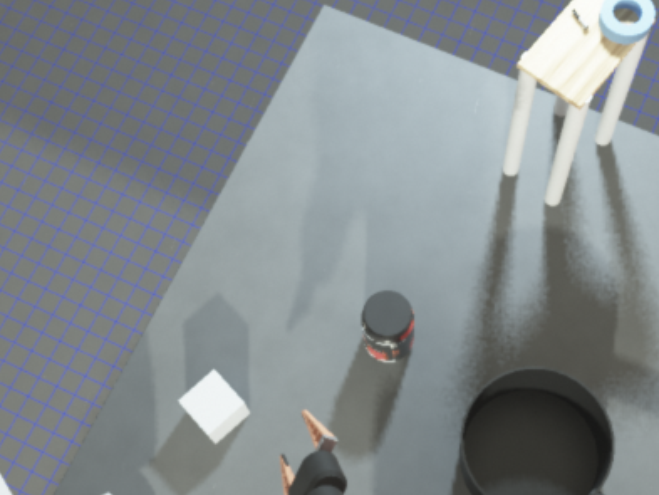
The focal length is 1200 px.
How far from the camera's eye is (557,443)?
55.77 inches

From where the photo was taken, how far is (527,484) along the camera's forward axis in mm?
1403

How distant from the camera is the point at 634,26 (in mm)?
1266

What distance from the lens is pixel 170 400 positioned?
1.469 metres

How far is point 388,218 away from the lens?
5.031 feet

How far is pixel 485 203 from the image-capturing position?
153.2 cm

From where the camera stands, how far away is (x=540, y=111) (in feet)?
5.159

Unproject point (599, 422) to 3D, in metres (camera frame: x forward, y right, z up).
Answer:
(1.368, 0.308, -0.199)

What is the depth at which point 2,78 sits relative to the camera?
269.9 centimetres

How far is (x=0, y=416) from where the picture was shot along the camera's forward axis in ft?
7.967
